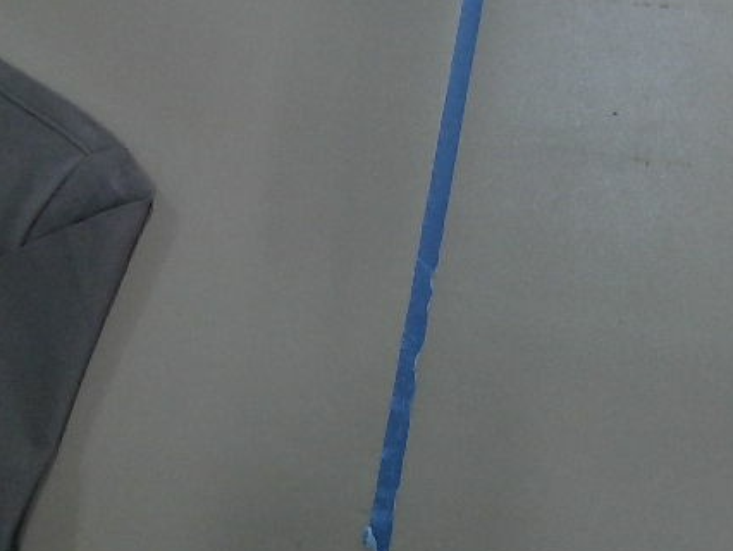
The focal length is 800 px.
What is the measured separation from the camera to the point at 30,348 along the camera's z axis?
38.5 cm

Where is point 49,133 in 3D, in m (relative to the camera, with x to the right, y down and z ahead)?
(-0.155, -0.070, 0.407)

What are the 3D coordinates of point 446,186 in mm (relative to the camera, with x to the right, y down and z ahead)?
(38, -42, 371)

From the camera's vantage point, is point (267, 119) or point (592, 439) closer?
point (592, 439)

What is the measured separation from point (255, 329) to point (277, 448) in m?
0.055

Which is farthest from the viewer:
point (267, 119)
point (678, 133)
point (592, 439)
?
point (267, 119)

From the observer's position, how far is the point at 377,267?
0.368 meters

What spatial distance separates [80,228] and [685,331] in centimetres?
28.4

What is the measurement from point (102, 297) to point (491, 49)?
0.219 metres

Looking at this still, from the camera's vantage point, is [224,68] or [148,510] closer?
[148,510]

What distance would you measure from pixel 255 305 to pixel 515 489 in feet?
0.469

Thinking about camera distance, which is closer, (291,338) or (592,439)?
(592,439)

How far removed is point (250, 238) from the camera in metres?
0.381

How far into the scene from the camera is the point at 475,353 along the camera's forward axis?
1.157 ft

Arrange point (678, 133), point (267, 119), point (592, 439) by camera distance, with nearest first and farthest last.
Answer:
point (592, 439)
point (678, 133)
point (267, 119)

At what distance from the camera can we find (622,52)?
1.222ft

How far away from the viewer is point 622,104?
1.204ft

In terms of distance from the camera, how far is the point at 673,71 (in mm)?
367

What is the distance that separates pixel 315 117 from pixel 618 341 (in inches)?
7.00

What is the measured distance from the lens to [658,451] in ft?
1.088

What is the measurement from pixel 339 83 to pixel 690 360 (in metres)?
0.210

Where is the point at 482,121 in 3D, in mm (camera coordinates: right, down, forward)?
(55, -74, 376)

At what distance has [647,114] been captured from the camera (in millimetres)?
364
